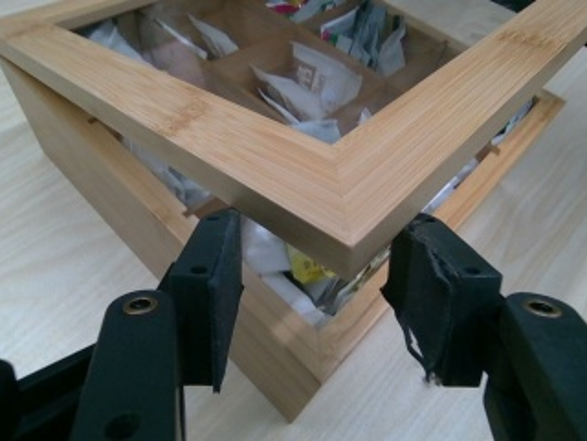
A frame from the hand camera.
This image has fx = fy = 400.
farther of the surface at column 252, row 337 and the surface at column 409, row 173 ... The surface at column 252, row 337
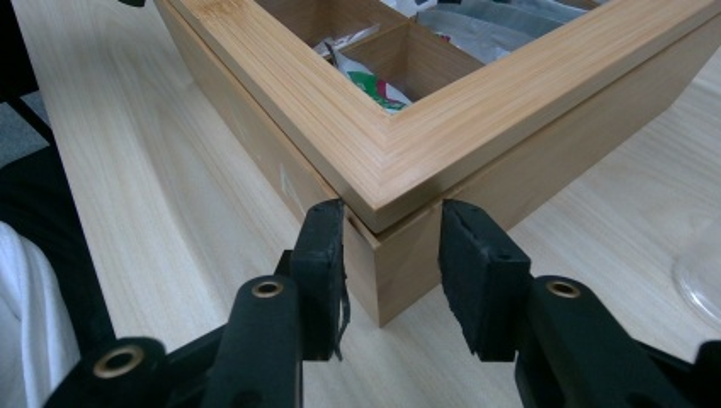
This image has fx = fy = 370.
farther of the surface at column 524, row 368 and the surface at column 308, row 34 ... The surface at column 308, row 34
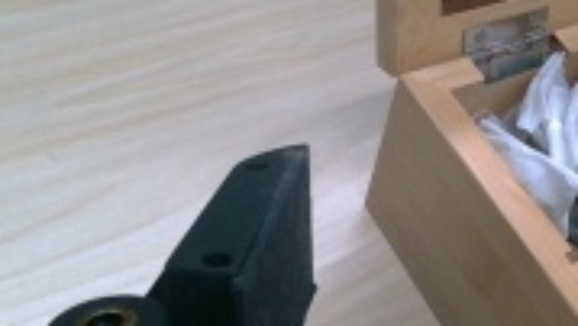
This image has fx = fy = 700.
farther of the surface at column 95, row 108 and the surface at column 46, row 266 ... The surface at column 95, row 108
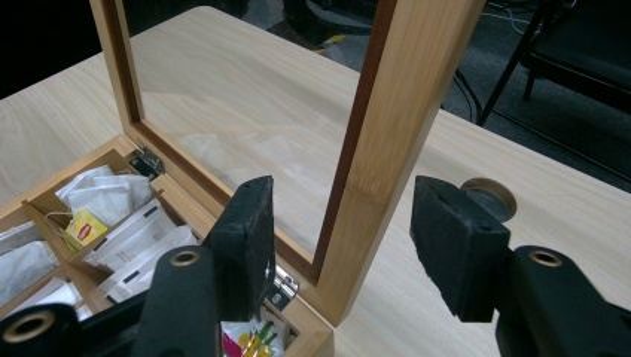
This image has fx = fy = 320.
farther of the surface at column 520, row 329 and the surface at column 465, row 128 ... The surface at column 465, row 128
